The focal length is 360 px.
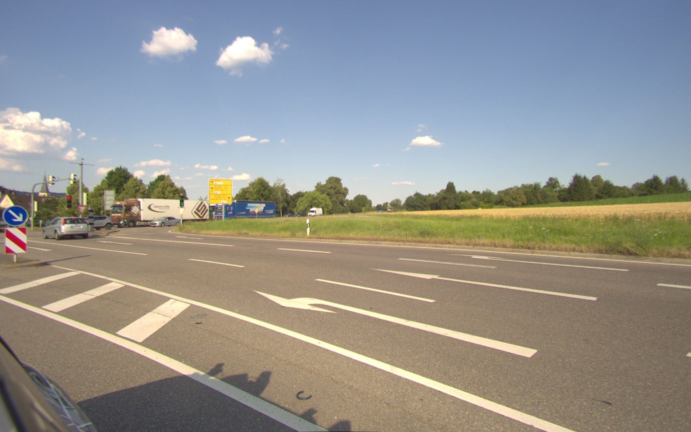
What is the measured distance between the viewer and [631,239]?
9.75 metres

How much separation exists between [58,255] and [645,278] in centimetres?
1888

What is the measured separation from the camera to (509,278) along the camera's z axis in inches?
292

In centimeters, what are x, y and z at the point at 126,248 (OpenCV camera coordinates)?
(-1030, 158, 1728)

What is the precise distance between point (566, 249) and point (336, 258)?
7018mm

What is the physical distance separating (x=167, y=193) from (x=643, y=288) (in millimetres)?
73862

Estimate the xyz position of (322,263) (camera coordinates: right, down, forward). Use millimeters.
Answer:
(-524, 1391, 10581)

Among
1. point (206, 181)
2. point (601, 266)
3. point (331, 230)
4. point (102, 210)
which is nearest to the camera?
point (601, 266)

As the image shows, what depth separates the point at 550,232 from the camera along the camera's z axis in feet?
44.8

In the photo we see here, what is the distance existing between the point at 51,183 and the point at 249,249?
3961 centimetres

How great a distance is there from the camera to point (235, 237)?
23615mm

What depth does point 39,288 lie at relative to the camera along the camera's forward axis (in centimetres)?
747

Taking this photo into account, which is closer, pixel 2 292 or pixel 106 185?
pixel 2 292

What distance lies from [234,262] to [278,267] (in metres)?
1.97

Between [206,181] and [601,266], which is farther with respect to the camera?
[206,181]

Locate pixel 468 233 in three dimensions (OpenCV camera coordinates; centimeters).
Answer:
(530, 77, 1481)

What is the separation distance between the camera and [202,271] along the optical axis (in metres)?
9.52

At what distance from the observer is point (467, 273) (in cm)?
826

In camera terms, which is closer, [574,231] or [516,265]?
[516,265]

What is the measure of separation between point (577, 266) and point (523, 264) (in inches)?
46.0

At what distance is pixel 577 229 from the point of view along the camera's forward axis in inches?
512

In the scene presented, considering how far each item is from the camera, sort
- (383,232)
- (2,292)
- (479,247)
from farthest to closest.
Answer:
(383,232) > (479,247) > (2,292)

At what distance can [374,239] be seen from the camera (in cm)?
1649
